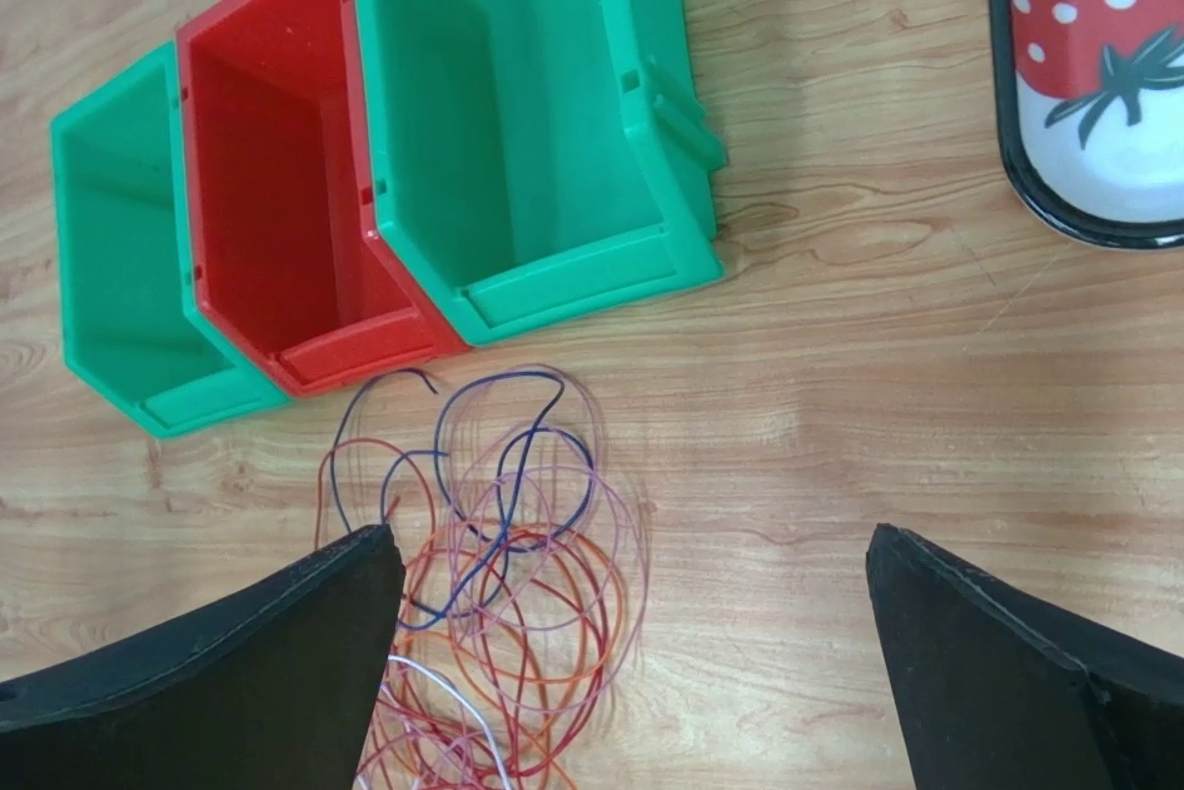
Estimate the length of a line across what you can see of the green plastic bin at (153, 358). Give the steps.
Physical span ≈ 18.4 cm
Edges: (86, 98), (192, 430)
Span in pixels = √((192 − 86)² + (430 − 98)²) = 349 px
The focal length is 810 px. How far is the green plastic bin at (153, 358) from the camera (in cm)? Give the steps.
Distance from the camera = focal length × physical span ÷ span in pixels = 810 × 18.4 ÷ 349 = 42.7 cm
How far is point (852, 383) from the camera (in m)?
0.30
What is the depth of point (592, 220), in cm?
35.7
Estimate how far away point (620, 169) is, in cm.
35.1
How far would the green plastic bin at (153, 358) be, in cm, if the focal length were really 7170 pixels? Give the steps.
Distance from the camera = focal length × physical span ÷ span in pixels = 7170 × 18.4 ÷ 349 = 378.0 cm
